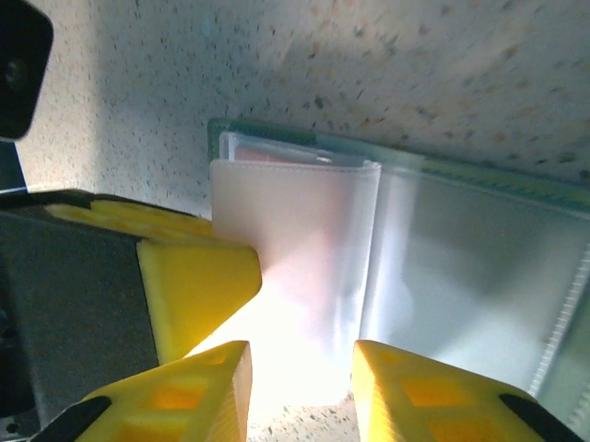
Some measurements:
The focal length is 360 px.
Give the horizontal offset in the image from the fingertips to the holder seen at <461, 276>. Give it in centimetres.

4.6cm right

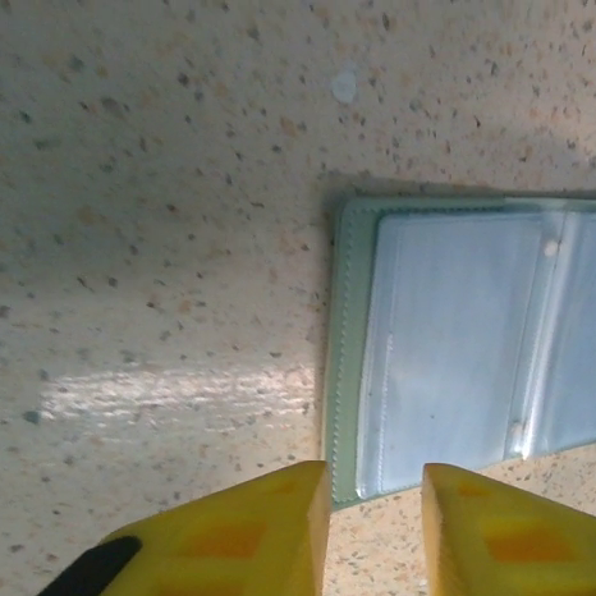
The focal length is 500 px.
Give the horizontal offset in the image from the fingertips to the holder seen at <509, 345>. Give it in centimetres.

4.8cm right

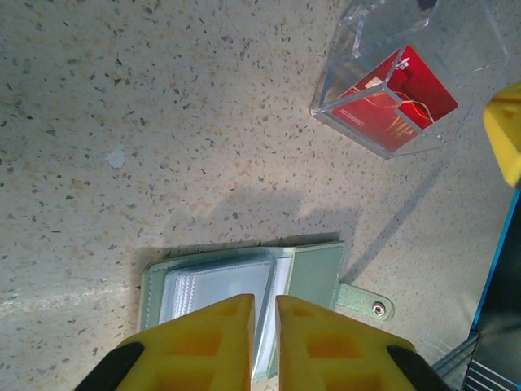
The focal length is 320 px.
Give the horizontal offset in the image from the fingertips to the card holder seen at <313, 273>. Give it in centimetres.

3.5cm right

